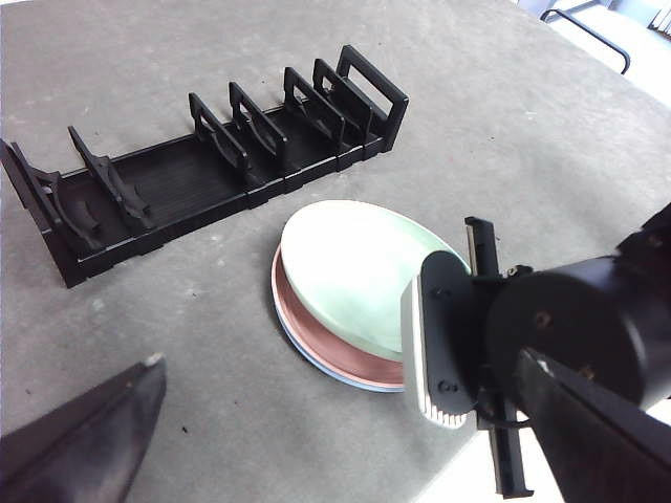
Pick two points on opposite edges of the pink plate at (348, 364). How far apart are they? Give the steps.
Actual span ~ 13.9 cm
Edge pixels: (272, 283), (386, 391)
Span in pixels = sqrt((386 - 272)**2 + (391 - 283)**2) = 157 px
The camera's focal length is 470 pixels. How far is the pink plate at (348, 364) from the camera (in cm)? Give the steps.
Distance = focal length * actual span / span in pixels = 470 * 13.9 / 157 = 41.6 cm
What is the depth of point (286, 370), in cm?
42.0
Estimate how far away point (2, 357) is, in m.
0.381
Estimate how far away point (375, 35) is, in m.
0.791
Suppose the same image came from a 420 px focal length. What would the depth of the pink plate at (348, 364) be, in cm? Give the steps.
Distance = focal length * actual span / span in pixels = 420 * 13.9 / 157 = 37.2 cm
